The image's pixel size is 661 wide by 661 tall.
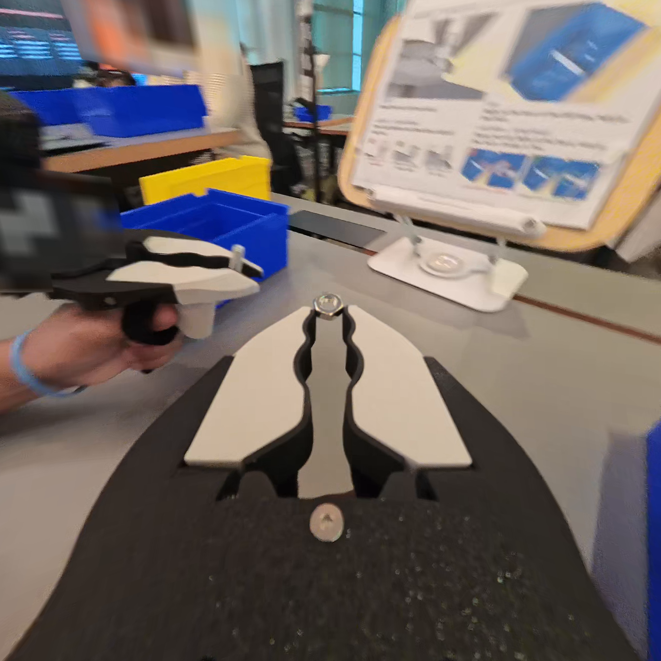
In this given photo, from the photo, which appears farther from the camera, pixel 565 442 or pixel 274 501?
pixel 565 442

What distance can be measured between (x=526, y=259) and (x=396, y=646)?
59.9 cm

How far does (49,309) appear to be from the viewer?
16.67 inches

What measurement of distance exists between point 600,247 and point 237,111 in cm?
246.2

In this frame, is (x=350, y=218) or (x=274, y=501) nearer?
(x=274, y=501)

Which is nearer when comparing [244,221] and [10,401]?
[10,401]

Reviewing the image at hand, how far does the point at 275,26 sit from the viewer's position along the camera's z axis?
4.593 metres

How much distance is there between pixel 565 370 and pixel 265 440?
0.368 m

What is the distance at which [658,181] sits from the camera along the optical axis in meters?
0.249

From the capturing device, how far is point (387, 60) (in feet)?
1.186

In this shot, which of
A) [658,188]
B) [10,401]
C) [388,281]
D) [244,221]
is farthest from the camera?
[658,188]

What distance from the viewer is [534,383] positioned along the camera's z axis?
29.8 centimetres

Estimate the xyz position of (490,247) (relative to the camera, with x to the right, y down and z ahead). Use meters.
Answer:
(0.307, -0.160, 0.533)

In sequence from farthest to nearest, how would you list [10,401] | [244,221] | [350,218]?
1. [350,218]
2. [244,221]
3. [10,401]

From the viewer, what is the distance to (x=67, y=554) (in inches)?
7.85

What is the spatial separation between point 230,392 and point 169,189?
0.637 m

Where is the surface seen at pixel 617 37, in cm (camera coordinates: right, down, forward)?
(26.0, -26.6, 25.1)

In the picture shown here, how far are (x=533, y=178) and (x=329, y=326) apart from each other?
0.278m

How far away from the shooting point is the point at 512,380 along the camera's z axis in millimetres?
301

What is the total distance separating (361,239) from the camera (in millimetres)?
582

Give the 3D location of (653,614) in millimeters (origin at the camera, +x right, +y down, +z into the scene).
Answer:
(189, 166, 162)

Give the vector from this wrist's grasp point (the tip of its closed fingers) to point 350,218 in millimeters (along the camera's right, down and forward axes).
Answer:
(49, -259, 524)

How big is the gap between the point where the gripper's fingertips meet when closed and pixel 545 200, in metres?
0.297

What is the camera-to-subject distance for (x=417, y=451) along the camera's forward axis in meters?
0.065

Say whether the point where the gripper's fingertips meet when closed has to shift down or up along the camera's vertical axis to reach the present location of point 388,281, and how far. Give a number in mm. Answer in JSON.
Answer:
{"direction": "up", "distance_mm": 71}

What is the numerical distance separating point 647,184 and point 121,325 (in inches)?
17.95

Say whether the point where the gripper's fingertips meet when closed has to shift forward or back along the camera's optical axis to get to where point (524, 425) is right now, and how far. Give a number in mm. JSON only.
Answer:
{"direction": "forward", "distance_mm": 118}
